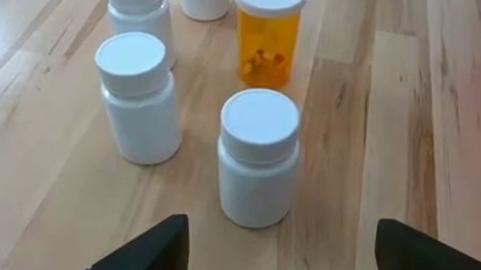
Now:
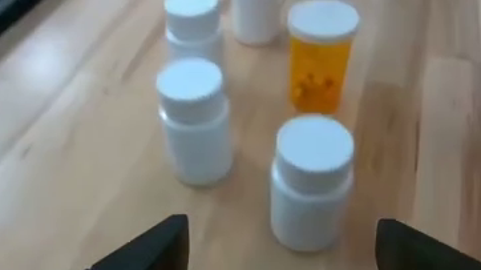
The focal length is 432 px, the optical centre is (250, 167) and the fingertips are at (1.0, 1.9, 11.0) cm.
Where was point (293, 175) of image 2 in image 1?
[239, 150]
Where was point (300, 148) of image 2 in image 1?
[246, 122]
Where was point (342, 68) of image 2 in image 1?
[291, 43]
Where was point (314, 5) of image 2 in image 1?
out of view
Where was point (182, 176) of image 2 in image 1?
[128, 154]
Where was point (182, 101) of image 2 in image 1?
[124, 77]
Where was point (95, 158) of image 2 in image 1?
[36, 139]
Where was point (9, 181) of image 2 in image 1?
out of view
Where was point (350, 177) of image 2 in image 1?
[296, 151]
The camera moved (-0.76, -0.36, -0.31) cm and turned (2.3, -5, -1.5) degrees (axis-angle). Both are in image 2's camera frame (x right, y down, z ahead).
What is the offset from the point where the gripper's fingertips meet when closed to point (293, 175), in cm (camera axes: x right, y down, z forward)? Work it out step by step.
Same point in image 1: (239, 150)
Lens distortion: small
With the camera's turn undone = (239, 150) rotated by (-2.3, 5, 1.5) degrees = (277, 168)
Disparity in x = 277 − 293 = -16 px
Pixels from centre = 277 − 250 = 27 px
Depth = (focal length × move right − pixels from centre × move ahead) / disparity = (432 × (-0.76) − 27 × (-0.31)) / (-16) = (-328.32 − (-8.37)) / (-16) = -319.95 / (-16) = 20.0 cm
Right of the camera = (x − centre x) × depth / focal length = (293 − 250) × 20.0 / 432 = 2.0 cm
Down from the camera = (y − centre y) × depth / focal length = (175 − 167) × 20.0 / 432 = 0.4 cm
Offset = (right, down, depth) − fingertips = (2.0, 0.4, 20.0) − (1.0, 1.9, 11.0) = (1.0, -1.5, 9.0) cm
Between the fingers? no
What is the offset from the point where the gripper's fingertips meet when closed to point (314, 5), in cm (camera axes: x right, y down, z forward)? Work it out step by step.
Same point in image 1: out of view, so can't triangulate
Estimated depth ≈ 28.1 cm
Right of the camera = (x − centre x) × depth / focal length = (314 − 250) × 28.1 / 432 = 4.2 cm
Down from the camera = (y − centre y) × depth / focal length = (5 − 167) × 28.1 / 432 = -10.5 cm
Offset = (right, down, depth) − fingertips = (4.2, -10.5, 28.1) − (1.0, 1.9, 11.0) = (3.2, -12.4, 17.1) cm
Between the fingers? no
